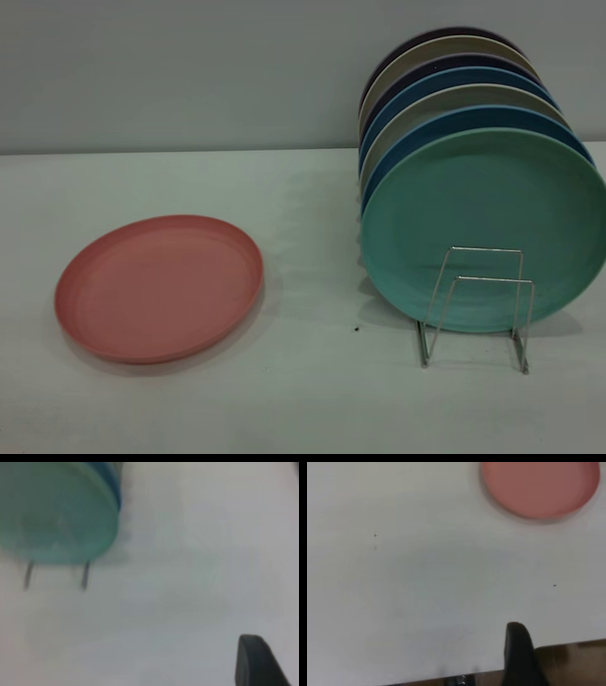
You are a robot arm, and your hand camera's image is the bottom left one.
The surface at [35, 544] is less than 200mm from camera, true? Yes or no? No.
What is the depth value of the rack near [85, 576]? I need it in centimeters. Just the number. 50.8
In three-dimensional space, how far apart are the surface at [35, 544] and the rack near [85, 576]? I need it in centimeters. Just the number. 8.4
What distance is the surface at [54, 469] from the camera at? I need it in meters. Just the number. 0.365
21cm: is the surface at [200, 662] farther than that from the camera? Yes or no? Yes.
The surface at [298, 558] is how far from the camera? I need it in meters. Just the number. 0.522
